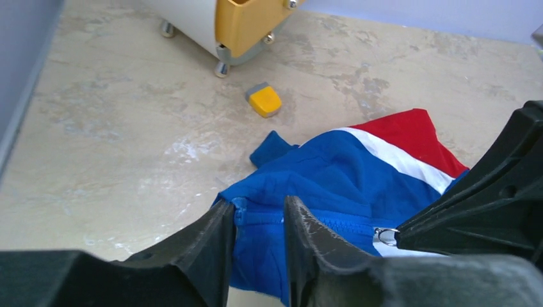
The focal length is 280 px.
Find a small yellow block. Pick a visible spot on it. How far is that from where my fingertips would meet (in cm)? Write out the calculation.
Where the fingertips would meet: at (261, 202), depth ≈ 14.8 cm
Small yellow block: at (264, 100), depth ≈ 44.7 cm
Forward = object depth - fingertip depth = 44.7 - 14.8 = 29.9 cm
Right of the fingertips ≈ -1.0 cm
Down from the fingertips ≈ -11.5 cm
Distance = √(forward² + right² + down²) = √(29.9² + (-1.0)² + (-11.5)²) = 32.1 cm
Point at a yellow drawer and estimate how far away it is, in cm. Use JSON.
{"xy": [248, 18], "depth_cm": 33.3}
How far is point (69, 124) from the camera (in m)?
0.382
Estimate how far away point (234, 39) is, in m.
0.346
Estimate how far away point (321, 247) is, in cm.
7.9
